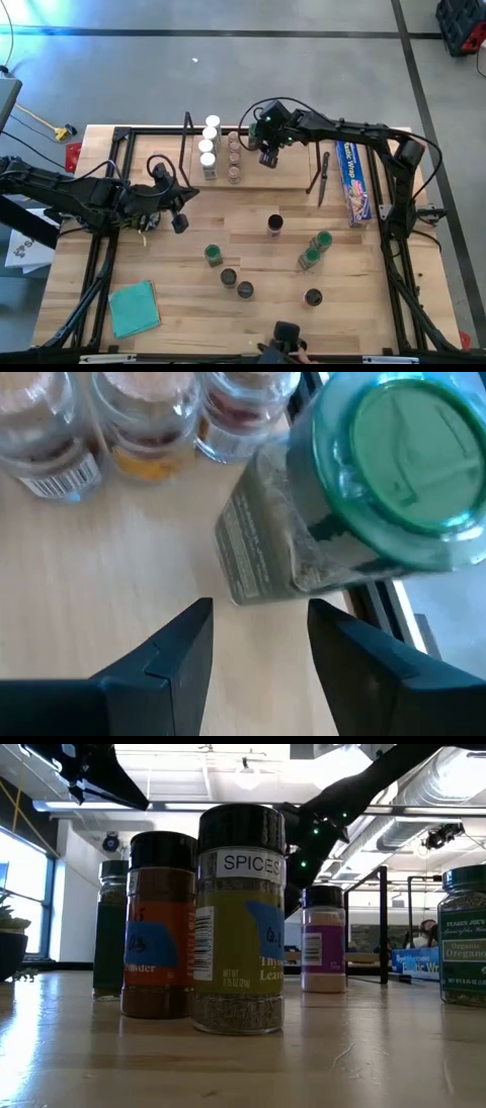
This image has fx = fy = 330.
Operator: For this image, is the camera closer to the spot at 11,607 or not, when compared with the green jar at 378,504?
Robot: nope
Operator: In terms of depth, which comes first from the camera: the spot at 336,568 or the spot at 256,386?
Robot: the spot at 336,568
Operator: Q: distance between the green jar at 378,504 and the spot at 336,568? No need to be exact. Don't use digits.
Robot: nineteen millimetres
